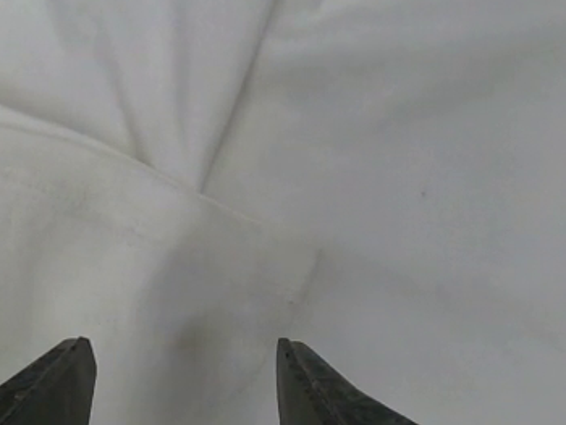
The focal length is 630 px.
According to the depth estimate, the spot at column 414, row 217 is 20 centimeters from the camera.
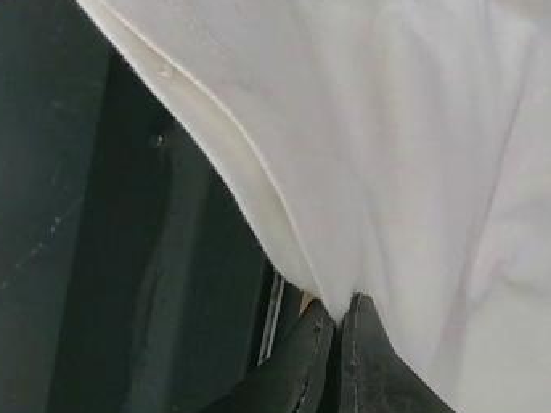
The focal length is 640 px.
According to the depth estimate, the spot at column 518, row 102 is 24 centimeters from the camera.
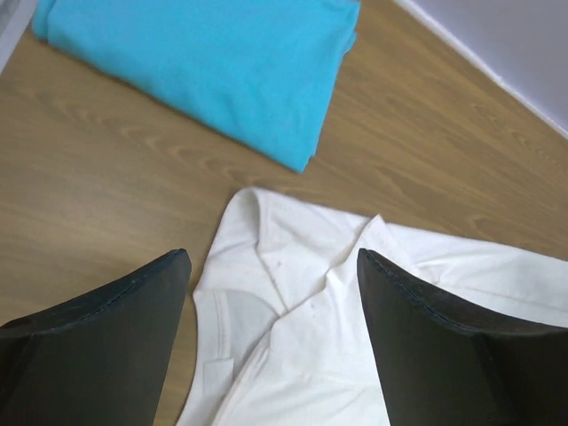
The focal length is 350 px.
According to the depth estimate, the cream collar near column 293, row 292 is 35 centimeters from the camera.
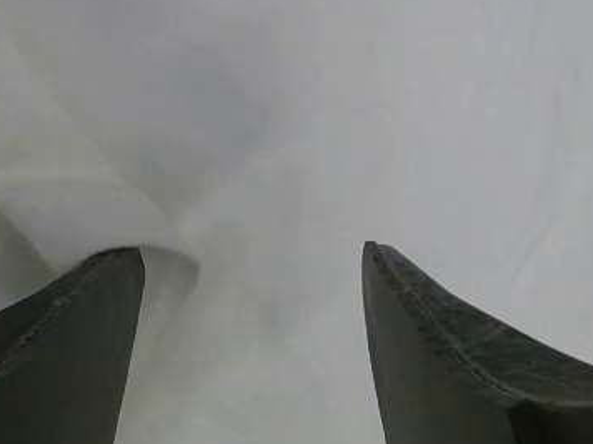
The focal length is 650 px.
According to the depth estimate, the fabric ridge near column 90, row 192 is 16 centimeters from the camera.
